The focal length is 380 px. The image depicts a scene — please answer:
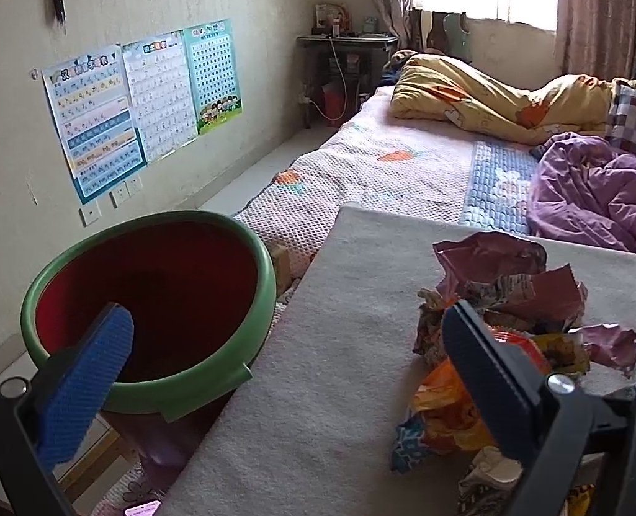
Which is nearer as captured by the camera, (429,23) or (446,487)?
(446,487)

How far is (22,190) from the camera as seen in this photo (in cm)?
105.4

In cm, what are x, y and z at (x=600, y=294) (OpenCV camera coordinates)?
(32.8, 5.7, 35.5)

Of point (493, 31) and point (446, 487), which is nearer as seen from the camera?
point (446, 487)

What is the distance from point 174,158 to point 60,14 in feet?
3.028

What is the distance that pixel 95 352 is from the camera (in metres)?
0.085

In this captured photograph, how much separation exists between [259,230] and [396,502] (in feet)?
2.727

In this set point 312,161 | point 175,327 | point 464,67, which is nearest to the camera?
point 175,327

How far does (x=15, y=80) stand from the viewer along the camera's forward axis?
883mm

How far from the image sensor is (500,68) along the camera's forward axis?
91.72 inches

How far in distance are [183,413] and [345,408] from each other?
124mm

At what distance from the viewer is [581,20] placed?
1778 mm

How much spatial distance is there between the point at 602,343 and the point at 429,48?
2749 mm

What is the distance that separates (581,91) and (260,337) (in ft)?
6.017

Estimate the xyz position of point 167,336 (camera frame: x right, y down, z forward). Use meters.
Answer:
(-0.193, 0.108, 0.467)

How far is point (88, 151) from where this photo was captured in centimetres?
127.9

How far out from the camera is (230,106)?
79.63 inches

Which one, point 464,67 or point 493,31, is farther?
point 493,31

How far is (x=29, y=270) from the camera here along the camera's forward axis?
3.822ft

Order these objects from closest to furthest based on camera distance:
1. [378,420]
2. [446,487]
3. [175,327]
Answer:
[446,487], [378,420], [175,327]

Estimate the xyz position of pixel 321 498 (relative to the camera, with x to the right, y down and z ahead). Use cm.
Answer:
(0.5, 17.1, 23.1)

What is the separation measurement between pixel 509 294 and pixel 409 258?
0.510 ft

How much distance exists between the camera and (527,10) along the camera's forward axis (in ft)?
6.523
